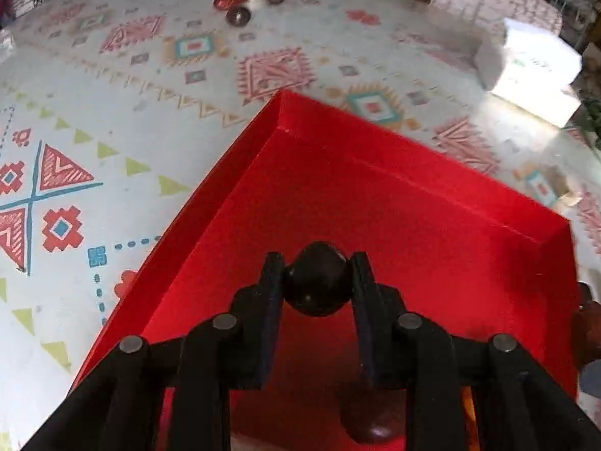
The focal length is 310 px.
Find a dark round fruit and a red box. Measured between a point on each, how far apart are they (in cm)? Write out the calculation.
Dark round fruit: at (317, 285), depth: about 9.7 cm
Red box: at (420, 203), depth: about 19.4 cm
Gap in the image plane: about 6.9 cm
Depth gap = 19.4 - 9.7 = 9.7 cm
Distance = sqrt(gap in the image plane^2 + depth gap^2) = sqrt(6.9^2 + 9.7^2) = 11.9 cm
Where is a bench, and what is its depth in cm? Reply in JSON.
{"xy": [140, 81], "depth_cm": 22.2}
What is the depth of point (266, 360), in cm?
7.0
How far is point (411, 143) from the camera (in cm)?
18.2
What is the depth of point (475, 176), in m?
0.179
